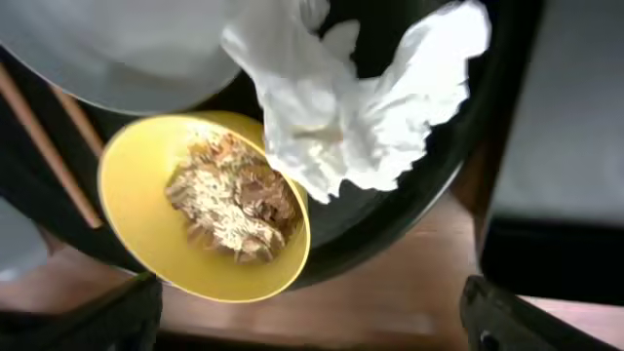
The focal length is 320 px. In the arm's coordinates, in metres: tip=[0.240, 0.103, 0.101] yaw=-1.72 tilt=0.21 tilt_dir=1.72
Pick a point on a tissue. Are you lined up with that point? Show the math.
Tissue: pixel (347, 123)
Spot straight below the gripper: (334, 192)
Gap right in the image ≈ 0.003 m
Gap up in the image ≈ 0.031 m
Image right, in the arm's axes = (cos(yaw), sin(yaw)) = (cos(-1.72), sin(-1.72)) = (-0.149, -0.989)
Image up, in the arm's axes = (-sin(yaw), cos(yaw)) = (0.989, -0.149)
Move = gap right * image right + gap up * image up = 0.003 * (-0.149, -0.989) + 0.031 * (0.989, -0.149) = (0.030, -0.008) m
Goal = tip + move = (0.240, 0.103) + (0.030, -0.008) = (0.270, 0.095) m
Distance to move = sqrt(0.030^2 + (-0.008)^2) = 0.031 m
Lined up (within 0.02 m)? 0.031 >= 0.02, so no
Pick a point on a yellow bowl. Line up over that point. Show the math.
Yellow bowl: pixel (146, 149)
Spot straight below the gripper: (334, 192)
Gap right in the image ≈ -0.113 m
Gap up in the image ≈ 0.002 m
Image right, in the arm's axes = (cos(yaw), sin(yaw)) = (cos(-1.72), sin(-1.72)) = (-0.149, -0.989)
Image up, in the arm's axes = (-sin(yaw), cos(yaw)) = (0.989, -0.149)
Move = gap right * image right + gap up * image up = -0.113 * (-0.149, -0.989) + 0.002 * (0.989, -0.149) = (0.019, 0.111) m
Goal = tip + move = (0.240, 0.103) + (0.019, 0.111) = (0.259, 0.214) m
Distance to move = sqrt(0.019^2 + 0.111^2) = 0.113 m
Already lined up (within 0.02 m)? 0.113 >= 0.02, so no
